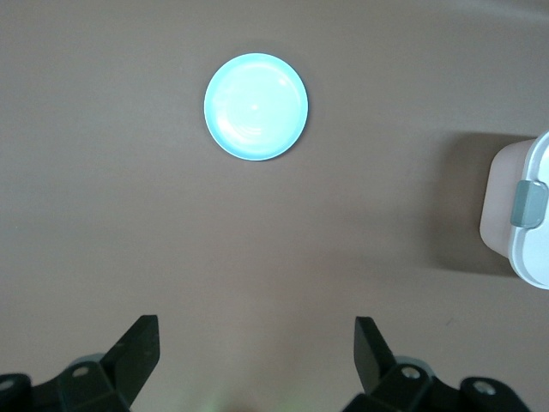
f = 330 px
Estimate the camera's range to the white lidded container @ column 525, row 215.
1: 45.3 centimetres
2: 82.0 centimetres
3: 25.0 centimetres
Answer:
1
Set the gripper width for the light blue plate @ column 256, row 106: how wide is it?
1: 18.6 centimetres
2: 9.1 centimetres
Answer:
1
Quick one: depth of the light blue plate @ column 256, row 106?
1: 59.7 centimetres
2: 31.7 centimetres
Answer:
1
